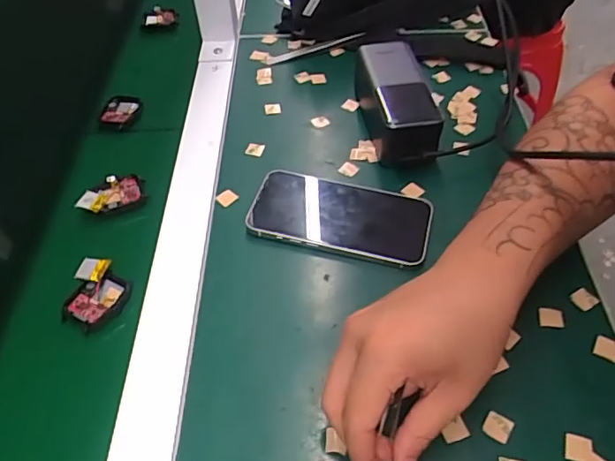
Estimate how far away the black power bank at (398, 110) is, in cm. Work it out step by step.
Opposite edges: (377, 42), (418, 163)
Physical span across the view ≈ 12.0 cm
Span in the image = √((418 − 377)² + (163 − 42)²) = 128 px
Focal length ≈ 530 px
Depth = focal length × physical span ÷ span in the image = 530 × 12.0 ÷ 128 = 49.7 cm
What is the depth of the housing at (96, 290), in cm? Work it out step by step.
Opposite edges: (109, 259), (78, 322)
Physical span across the view ≈ 5.2 cm
Span in the image = √((109 − 78)² + (322 − 259)²) = 70 px
Depth = focal length × physical span ÷ span in the image = 530 × 5.2 ÷ 70 = 39.4 cm
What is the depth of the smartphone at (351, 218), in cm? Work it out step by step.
Opposite edges: (254, 198), (429, 236)
Physical span across the view ≈ 14.9 cm
Span in the image = √((429 − 254)² + (236 − 198)²) = 179 px
Depth = focal length × physical span ÷ span in the image = 530 × 14.9 ÷ 179 = 44.1 cm
